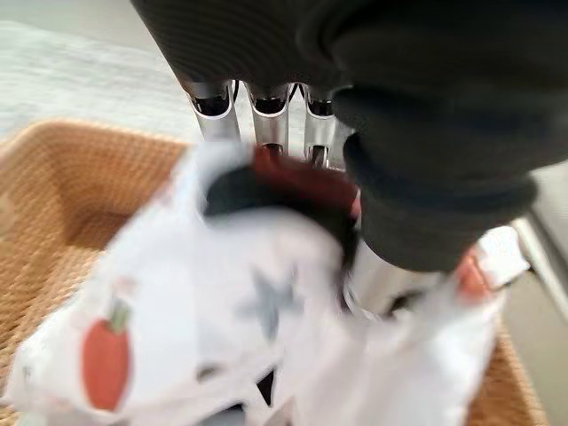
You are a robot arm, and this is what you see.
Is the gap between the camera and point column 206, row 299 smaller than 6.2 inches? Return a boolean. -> true
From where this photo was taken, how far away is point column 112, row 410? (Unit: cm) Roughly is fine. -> 9 centimetres
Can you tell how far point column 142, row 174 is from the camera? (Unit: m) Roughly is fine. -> 0.27 metres
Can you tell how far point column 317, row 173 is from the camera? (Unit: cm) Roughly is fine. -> 11 centimetres
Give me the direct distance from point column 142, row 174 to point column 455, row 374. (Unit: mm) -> 284 millimetres
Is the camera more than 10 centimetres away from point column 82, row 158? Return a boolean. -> true
